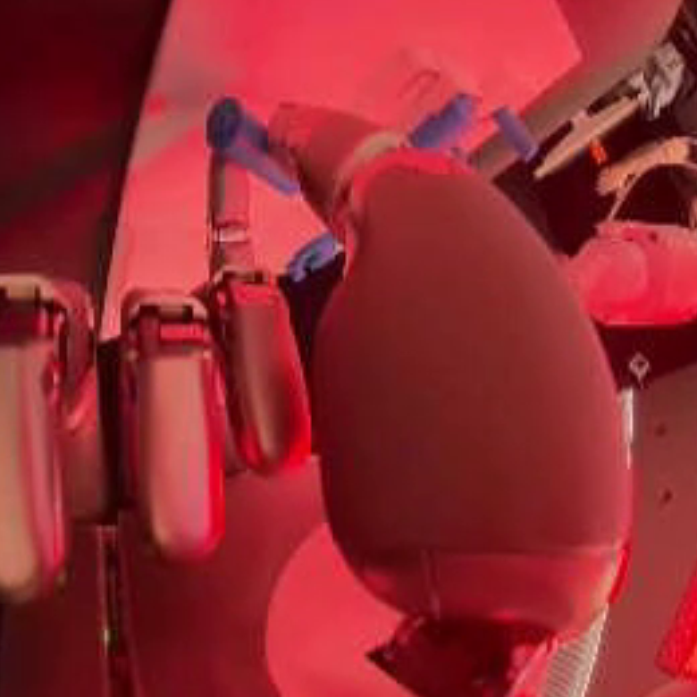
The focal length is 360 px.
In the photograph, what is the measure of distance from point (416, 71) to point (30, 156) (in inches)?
6.67

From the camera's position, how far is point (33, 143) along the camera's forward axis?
3.37 inches

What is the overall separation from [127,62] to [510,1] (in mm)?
184

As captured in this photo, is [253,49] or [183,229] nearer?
[253,49]

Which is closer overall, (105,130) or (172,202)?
(105,130)

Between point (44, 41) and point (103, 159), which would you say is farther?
point (103, 159)

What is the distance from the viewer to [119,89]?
9.1 centimetres

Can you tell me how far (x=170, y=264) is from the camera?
216mm

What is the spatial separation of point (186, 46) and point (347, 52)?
0.227 feet

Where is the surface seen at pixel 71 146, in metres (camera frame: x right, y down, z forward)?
(-0.103, -0.056, 0.098)

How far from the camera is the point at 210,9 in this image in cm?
8.0

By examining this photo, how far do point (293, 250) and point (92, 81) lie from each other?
0.288 metres

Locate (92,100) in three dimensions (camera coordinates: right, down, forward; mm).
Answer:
(-85, -63, 87)

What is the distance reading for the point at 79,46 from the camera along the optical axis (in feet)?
0.223

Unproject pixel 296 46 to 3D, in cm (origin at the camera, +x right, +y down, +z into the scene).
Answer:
(-1.7, -8.8, 11.1)

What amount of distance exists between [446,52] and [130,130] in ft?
0.527

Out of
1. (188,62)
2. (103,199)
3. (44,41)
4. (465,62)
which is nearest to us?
(44,41)

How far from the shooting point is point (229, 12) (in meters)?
0.084

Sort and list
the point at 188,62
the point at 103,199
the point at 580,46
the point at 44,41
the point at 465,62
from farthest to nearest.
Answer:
the point at 580,46 → the point at 465,62 → the point at 103,199 → the point at 188,62 → the point at 44,41

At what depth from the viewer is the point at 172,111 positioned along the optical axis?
0.109 meters

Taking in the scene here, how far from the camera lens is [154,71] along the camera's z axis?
0.090m

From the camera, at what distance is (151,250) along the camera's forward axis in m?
0.191

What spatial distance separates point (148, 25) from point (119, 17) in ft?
0.033
